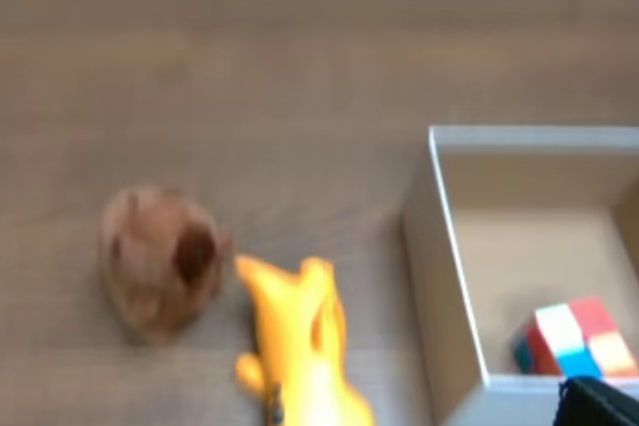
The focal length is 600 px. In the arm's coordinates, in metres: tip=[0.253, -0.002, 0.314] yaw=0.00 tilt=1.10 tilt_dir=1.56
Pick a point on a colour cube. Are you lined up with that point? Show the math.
Colour cube: at (571, 346)
Where the gripper would land if lowered straight down: below the image
Error right in the image ≈ 0.209 m
Error up in the image ≈ 0.121 m
Image right, in the arm's axes = (cos(yaw), sin(yaw)) = (cos(0.00), sin(0.00)) = (1.000, 0.000)
Image up, in the arm's axes = (-sin(yaw), cos(yaw)) = (0.000, 1.000)
Move = error right * image right + error up * image up = 0.209 * (1.000, 0.000) + 0.121 * (0.000, 1.000) = (0.209, 0.121) m
Target = tip + move = (0.253, -0.002) + (0.209, 0.121) = (0.462, 0.119) m
Distance to move = sqrt(0.209^2 + 0.121^2) = 0.241 m
Lined up (within 0.02 m)? 0.241 >= 0.02, so no
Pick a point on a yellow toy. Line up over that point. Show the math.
Yellow toy: at (320, 412)
Where the gripper would land if lowered straight down: below the image
Error right in the image ≈ 0.040 m
Error up in the image ≈ 0.074 m
Image right, in the arm's axes = (cos(yaw), sin(yaw)) = (cos(0.00), sin(0.00)) = (1.000, 0.000)
Image up, in the arm's axes = (-sin(yaw), cos(yaw)) = (0.000, 1.000)
Move = error right * image right + error up * image up = 0.040 * (1.000, 0.000) + 0.074 * (0.000, 1.000) = (0.040, 0.074) m
Target = tip + move = (0.253, -0.002) + (0.040, 0.074) = (0.293, 0.072) m
Distance to move = sqrt(0.040^2 + 0.074^2) = 0.084 m
Already lined up (within 0.02 m)? 0.084 >= 0.02, so no
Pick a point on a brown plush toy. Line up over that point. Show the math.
Brown plush toy: at (164, 246)
Where the gripper would land if lowered straight down: below the image
Error right in the image ≈ -0.057 m
Error up in the image ≈ 0.162 m
Image right, in the arm's axes = (cos(yaw), sin(yaw)) = (cos(0.00), sin(0.00)) = (1.000, 0.000)
Image up, in the arm's axes = (-sin(yaw), cos(yaw)) = (0.000, 1.000)
Move = error right * image right + error up * image up = -0.057 * (1.000, 0.000) + 0.162 * (0.000, 1.000) = (-0.057, 0.162) m
Target = tip + move = (0.253, -0.002) + (-0.057, 0.162) = (0.196, 0.160) m
Distance to move = sqrt((-0.057)^2 + 0.162^2) = 0.172 m
Already lined up (within 0.02 m)? 0.172 >= 0.02, so no
